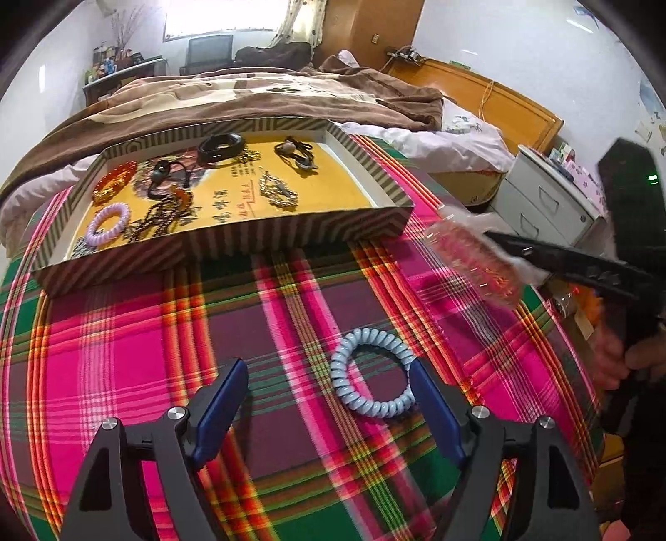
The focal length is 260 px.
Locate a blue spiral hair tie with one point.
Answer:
(372, 372)

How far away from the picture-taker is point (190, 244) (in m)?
0.143

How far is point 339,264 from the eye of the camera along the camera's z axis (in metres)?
0.187

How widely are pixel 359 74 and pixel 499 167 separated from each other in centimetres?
106.3

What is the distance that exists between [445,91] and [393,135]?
119.0cm

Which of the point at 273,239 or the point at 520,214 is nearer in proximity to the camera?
the point at 273,239

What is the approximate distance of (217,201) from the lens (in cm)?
20.2

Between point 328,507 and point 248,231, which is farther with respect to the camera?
point 248,231

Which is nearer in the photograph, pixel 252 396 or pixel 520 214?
pixel 252 396

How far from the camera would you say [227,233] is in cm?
14.9

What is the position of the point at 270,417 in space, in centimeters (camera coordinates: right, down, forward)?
(-3.0, 6.4, 11.7)

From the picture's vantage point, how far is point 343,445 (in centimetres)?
11.4

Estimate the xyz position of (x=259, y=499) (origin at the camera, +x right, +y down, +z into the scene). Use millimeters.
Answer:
(-34, 100, 89)

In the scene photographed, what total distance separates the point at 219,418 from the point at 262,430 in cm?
4.2

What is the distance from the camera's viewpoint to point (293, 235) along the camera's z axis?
173 millimetres

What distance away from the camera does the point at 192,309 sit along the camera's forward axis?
0.144 m

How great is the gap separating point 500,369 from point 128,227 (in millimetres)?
327

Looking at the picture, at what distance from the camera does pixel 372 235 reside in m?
0.204
